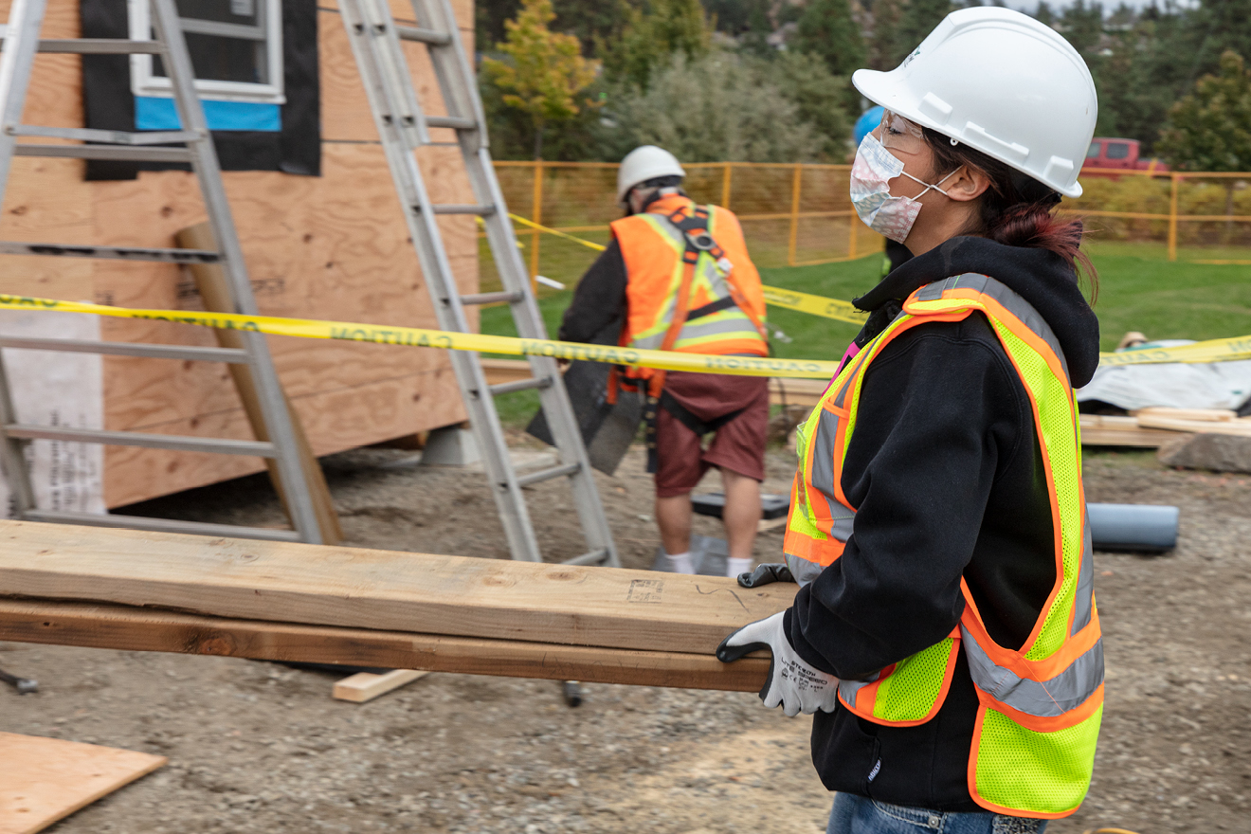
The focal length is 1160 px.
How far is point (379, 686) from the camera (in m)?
4.297
